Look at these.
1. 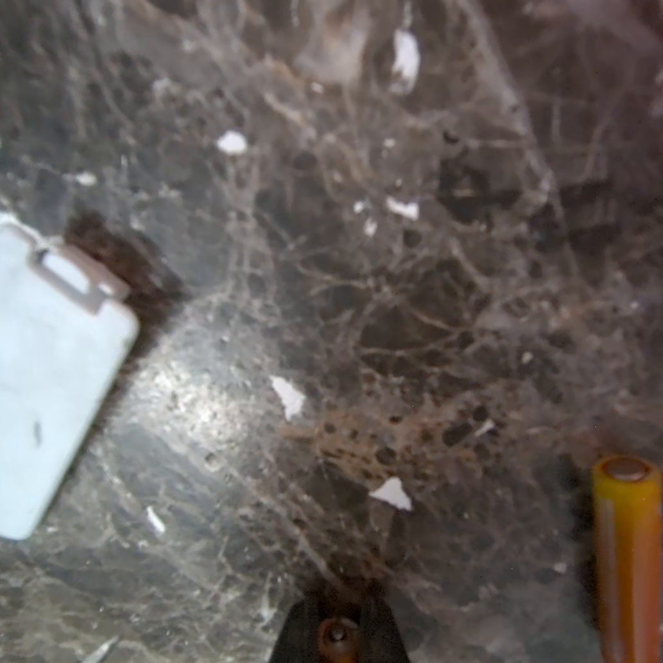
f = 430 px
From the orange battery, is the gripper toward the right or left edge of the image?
left
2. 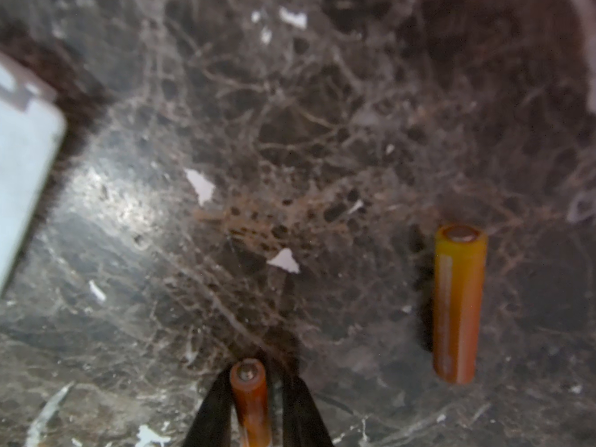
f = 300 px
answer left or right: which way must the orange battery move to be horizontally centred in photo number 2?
left
